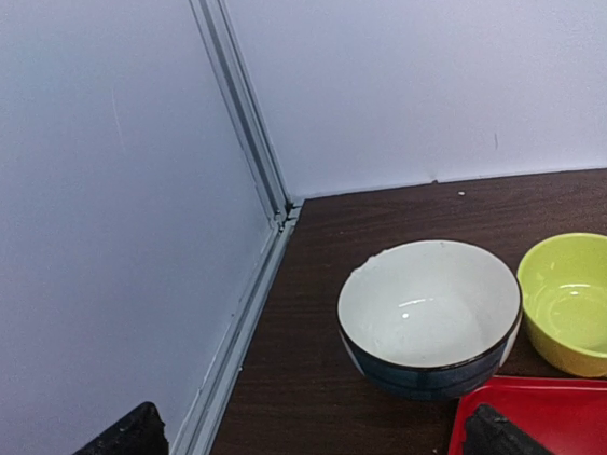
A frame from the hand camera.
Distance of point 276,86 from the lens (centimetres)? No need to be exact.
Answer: 45
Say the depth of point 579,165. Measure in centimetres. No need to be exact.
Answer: 40
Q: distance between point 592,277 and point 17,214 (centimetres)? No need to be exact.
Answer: 39
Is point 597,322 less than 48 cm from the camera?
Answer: yes
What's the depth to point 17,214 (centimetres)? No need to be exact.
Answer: 17
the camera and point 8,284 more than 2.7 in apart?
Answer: yes
